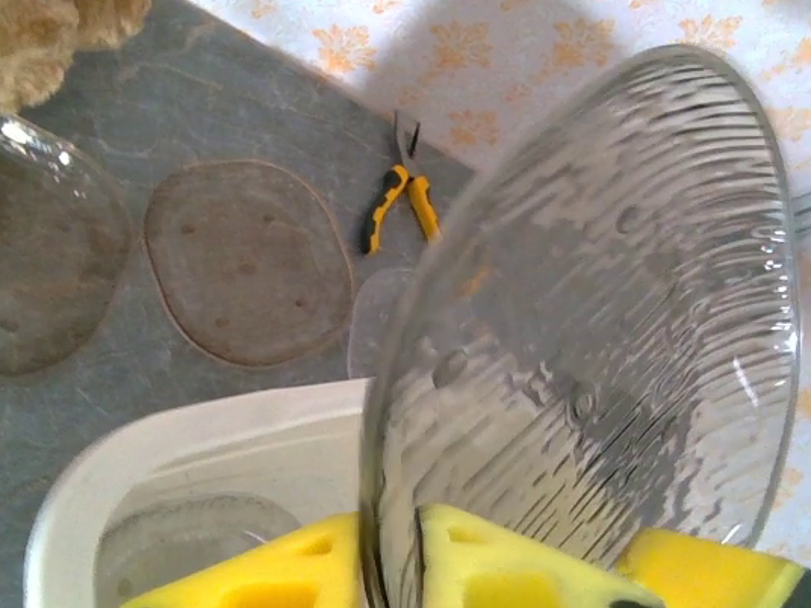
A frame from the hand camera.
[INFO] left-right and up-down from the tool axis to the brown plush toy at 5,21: left by 16 cm and up by 8 cm
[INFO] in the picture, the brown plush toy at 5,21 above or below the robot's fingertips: above
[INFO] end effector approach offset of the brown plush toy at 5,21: 19 cm
